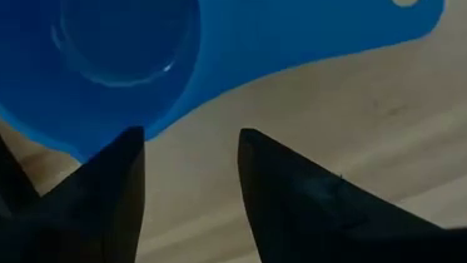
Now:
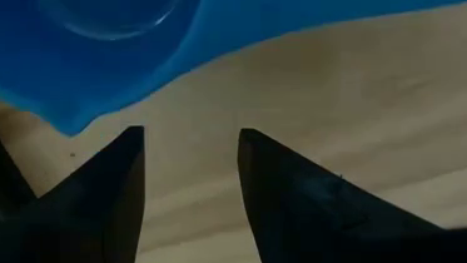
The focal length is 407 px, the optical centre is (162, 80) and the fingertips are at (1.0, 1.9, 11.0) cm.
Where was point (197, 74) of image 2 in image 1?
[205, 110]
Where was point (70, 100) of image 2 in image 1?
[92, 138]
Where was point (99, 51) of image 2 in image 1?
[117, 97]
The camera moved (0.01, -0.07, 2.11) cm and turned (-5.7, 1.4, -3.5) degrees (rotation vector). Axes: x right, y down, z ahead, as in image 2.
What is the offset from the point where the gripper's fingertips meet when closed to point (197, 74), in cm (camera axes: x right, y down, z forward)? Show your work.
Same point in image 1: (205, 110)
Lens distortion: small
Without the rotation = (205, 110) rotated by (5.7, -1.4, 3.5) degrees = (194, 72)
Shift in x = 194 - 197 = -3 px, too small to triangulate
Depth by eye ≈ 14.1 cm
Right of the camera = (x - centre x) · depth / focal length = (197 - 162) · 14.1 / 407 = 1.2 cm
Down from the camera = (y - centre y) · depth / focal length = (74 - 80) · 14.1 / 407 = -0.2 cm
From the fingertips = (right, down, depth) - fingertips = (1.2, -0.2, 14.1) - (1.0, 1.9, 11.0) = (0.2, -2.1, 3.1) cm
Is that point where the fingertips would close? no
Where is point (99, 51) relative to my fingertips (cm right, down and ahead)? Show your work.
Same point in image 1: (117, 97)
Lens distortion: small
Without the rotation = (117, 97) rotated by (5.7, -1.4, 3.5) degrees = (107, 53)
Shift in x = 107 - 99 = 8 px, too small to triangulate
Depth by eye ≈ 13.2 cm
Right of the camera = (x - centre x) · depth / focal length = (99 - 162) · 13.2 / 407 = -2.0 cm
Down from the camera = (y - centre y) · depth / focal length = (51 - 80) · 13.2 / 407 = -0.9 cm
From the fingertips = (right, down, depth) - fingertips = (-2.0, -0.9, 13.2) - (1.0, 1.9, 11.0) = (-3.0, -2.8, 2.2) cm
Is that point where the fingertips would close? no
